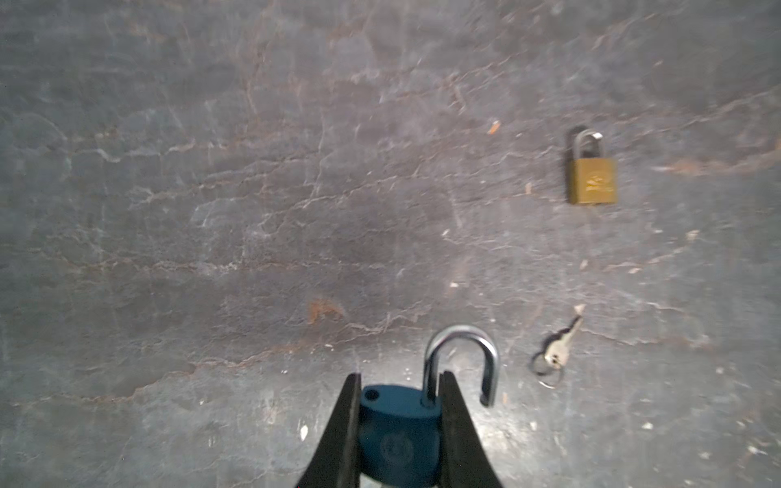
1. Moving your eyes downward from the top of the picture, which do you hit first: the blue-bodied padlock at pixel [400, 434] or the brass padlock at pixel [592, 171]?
The brass padlock.
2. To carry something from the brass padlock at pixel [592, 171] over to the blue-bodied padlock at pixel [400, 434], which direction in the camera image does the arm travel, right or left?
Left.
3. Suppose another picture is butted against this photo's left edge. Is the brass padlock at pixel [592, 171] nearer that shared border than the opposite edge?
No.
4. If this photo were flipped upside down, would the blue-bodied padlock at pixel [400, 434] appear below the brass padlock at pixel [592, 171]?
No.
